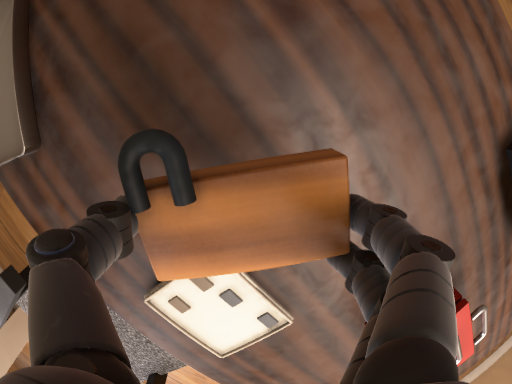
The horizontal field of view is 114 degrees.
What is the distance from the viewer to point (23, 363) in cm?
161.9

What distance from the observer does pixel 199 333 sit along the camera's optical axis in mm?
309

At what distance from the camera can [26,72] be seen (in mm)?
194

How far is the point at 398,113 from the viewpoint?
0.241m

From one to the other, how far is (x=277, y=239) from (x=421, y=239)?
0.246 feet

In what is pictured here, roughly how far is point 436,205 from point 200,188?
305 mm

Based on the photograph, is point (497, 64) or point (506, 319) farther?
point (506, 319)

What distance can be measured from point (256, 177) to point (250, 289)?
0.658 ft

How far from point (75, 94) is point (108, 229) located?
0.706 feet

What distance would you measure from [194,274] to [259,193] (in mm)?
63

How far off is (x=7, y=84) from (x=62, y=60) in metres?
0.106

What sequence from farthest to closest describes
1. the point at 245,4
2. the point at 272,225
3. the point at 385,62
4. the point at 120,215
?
the point at 385,62 → the point at 245,4 → the point at 272,225 → the point at 120,215

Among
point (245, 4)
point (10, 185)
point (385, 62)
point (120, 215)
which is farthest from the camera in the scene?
point (10, 185)

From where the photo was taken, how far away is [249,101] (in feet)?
0.770

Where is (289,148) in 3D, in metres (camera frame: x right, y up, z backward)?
(0.033, 0.043, -0.250)

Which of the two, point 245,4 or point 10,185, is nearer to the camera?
point 245,4

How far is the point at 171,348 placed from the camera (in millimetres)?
340

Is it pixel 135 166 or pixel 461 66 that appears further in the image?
pixel 461 66

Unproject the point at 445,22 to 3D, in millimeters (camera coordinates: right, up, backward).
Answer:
(232, 208, -204)

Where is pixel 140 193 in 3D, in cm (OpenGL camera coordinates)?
(-5.8, -0.1, -12.1)

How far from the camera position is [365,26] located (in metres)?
0.211

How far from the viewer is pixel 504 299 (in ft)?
1.227

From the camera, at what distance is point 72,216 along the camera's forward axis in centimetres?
26.4
